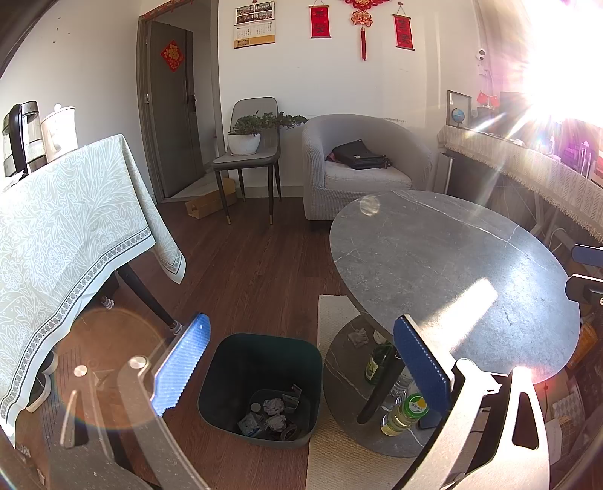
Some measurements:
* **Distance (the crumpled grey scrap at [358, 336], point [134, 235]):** 635 millimetres
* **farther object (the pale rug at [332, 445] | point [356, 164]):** Point [356, 164]
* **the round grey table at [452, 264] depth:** 262 millimetres
